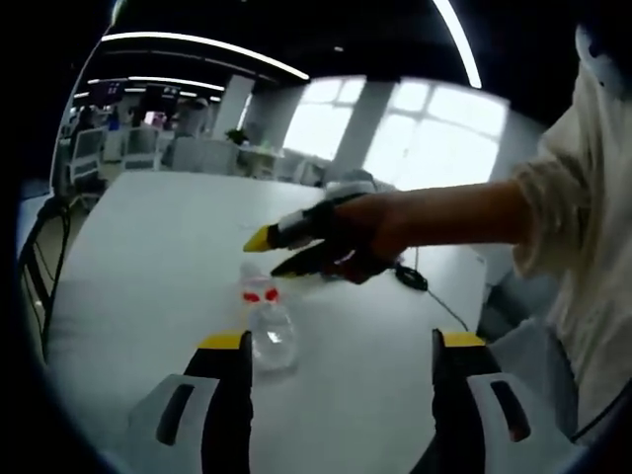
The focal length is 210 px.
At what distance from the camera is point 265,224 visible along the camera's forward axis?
0.567 metres

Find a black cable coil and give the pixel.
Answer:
(410, 278)

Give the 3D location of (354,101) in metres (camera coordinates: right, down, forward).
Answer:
(0.308, -2.461, 3.015)

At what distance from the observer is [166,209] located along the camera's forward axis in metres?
0.417

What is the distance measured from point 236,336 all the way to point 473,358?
4.68 inches

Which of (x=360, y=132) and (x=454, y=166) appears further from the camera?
(x=360, y=132)

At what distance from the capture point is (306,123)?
376.0 cm

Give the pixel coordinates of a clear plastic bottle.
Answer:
(269,331)

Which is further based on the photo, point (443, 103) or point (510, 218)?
point (443, 103)

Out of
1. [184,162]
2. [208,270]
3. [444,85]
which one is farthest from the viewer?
[444,85]

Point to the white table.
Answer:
(149,257)

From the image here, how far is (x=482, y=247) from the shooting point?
2.017 m

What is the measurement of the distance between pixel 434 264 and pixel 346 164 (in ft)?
9.099

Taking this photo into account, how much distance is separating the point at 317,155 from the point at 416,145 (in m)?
1.838

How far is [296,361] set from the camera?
23.0cm

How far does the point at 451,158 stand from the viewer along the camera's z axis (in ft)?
7.128

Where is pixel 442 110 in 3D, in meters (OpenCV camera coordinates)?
(1.436, -1.798, 2.134)

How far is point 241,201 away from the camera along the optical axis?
26.18 inches

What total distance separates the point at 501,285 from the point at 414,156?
1.947m

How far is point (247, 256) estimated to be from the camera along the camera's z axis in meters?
0.399
